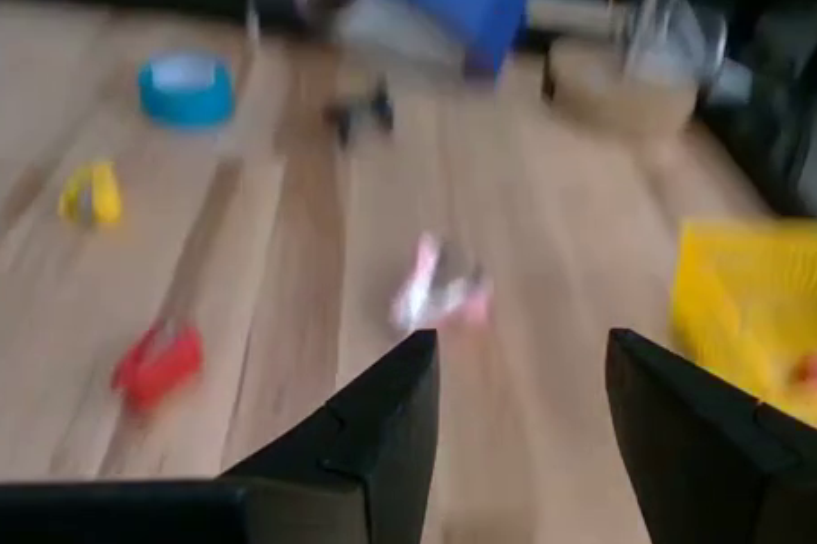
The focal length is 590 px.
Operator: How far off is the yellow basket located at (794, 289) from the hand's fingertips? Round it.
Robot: 0.31 m
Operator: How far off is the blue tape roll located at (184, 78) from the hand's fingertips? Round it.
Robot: 0.41 m
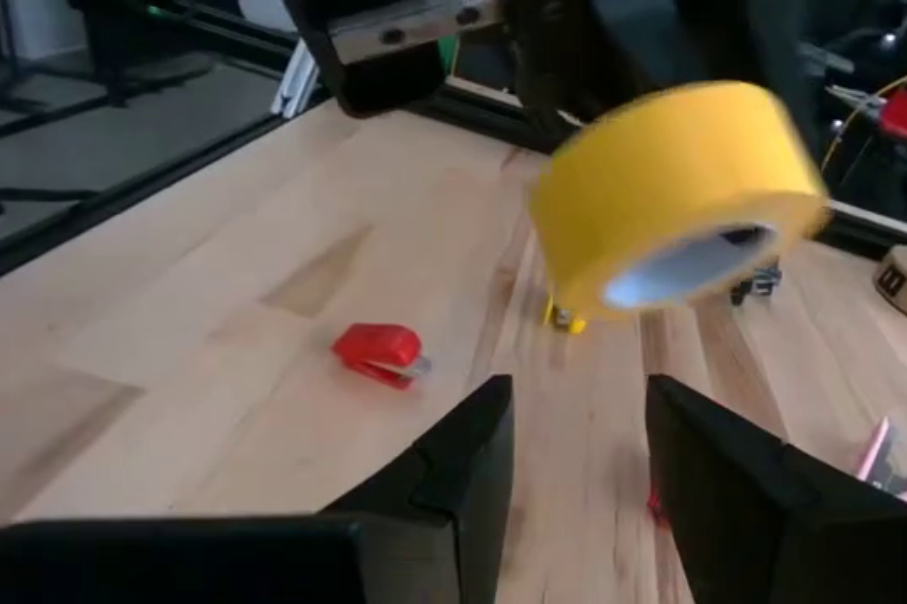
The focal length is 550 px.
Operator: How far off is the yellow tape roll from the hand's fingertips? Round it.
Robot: 0.04 m
